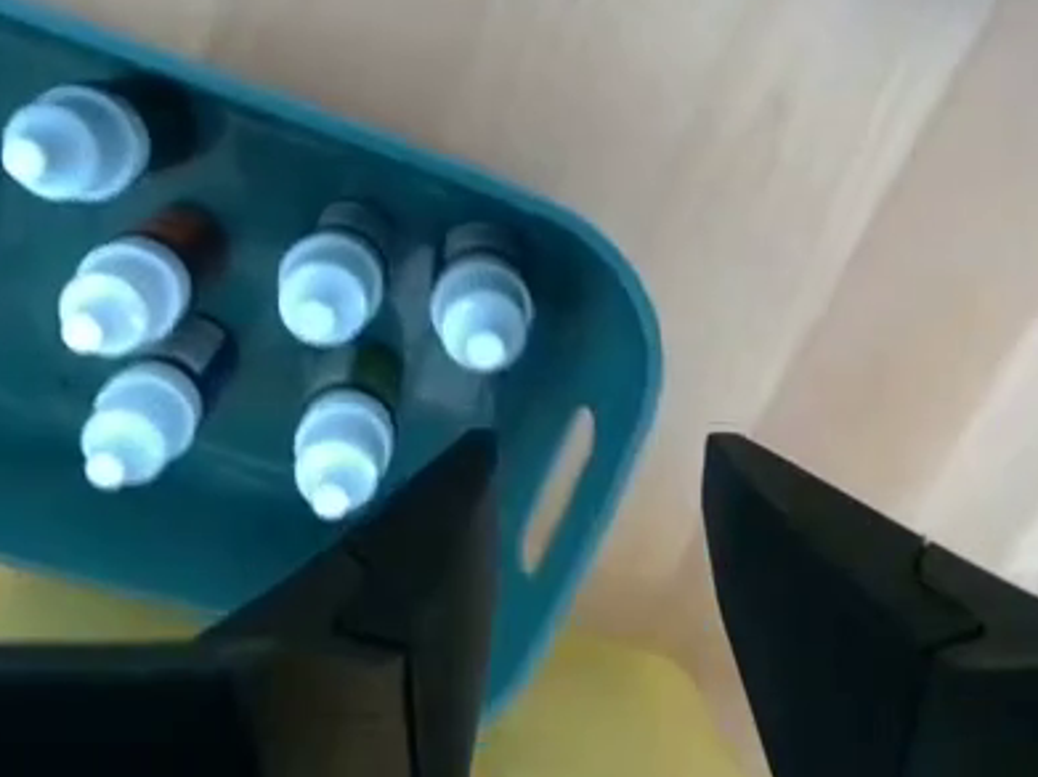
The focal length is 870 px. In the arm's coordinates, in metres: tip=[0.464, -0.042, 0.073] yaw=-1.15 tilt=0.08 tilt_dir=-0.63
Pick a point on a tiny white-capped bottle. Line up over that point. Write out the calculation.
Tiny white-capped bottle: at (335, 261)
Spot straight below the gripper: (573, 353)
Gap right in the image ≈ -0.039 m
Gap up in the image ≈ 0.018 m
Image right, in the arm's axes = (cos(yaw), sin(yaw)) = (cos(-1.15), sin(-1.15)) = (0.408, -0.913)
Image up, in the arm's axes = (-sin(yaw), cos(yaw)) = (0.913, 0.408)
Move = gap right · image right + gap up · image up = -0.039 · (0.408, -0.913) + 0.018 · (0.913, 0.408) = (0.001, 0.043) m
New position = tip + move = (0.464, -0.042) + (0.001, 0.043) = (0.465, 0.001) m
Length of the move = √(0.001² + 0.043²) = 0.043 m
Lined up to begin with (within 0.02 m)? 0.043 ≥ 0.02, so no
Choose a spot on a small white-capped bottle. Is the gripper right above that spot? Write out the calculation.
Small white-capped bottle: at (157, 396)
Spot straight below the gripper: (573, 353)
Gap right in the image ≈ -0.072 m
Gap up in the image ≈ -0.007 m
Image right, in the arm's axes = (cos(yaw), sin(yaw)) = (cos(-1.15), sin(-1.15)) = (0.408, -0.913)
Image up, in the arm's axes = (-sin(yaw), cos(yaw)) = (0.913, 0.408)
Move = gap right · image right + gap up · image up = -0.072 · (0.408, -0.913) + (-0.007) · (0.913, 0.408) = (-0.036, 0.063) m
New position = tip + move = (0.464, -0.042) + (-0.036, 0.063) = (0.428, 0.021) m
Length of the move = √((-0.036)² + 0.063²) = 0.073 m
Lined up (within 0.02 m)? 0.073 ≥ 0.02, so no
